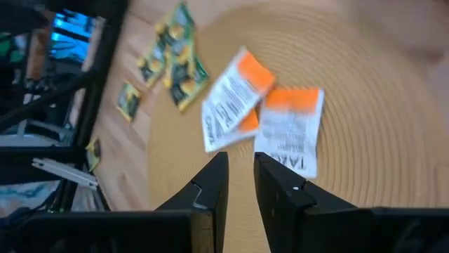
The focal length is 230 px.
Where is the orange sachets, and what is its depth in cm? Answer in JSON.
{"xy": [235, 105], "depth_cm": 25.6}
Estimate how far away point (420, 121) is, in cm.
15.8
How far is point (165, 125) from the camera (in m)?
0.355
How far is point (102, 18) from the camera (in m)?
0.478
